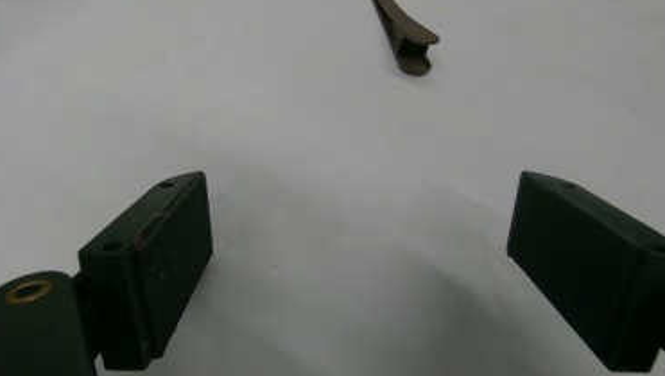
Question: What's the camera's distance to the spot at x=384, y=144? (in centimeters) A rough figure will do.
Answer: 13 cm

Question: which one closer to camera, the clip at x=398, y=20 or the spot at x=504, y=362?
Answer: the spot at x=504, y=362

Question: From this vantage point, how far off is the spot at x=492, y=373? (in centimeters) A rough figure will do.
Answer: 10 cm

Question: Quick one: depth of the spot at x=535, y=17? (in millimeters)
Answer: 196 mm

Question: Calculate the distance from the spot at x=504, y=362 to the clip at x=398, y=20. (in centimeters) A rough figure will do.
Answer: 13 cm

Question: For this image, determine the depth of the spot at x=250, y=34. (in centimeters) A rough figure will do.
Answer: 15 cm

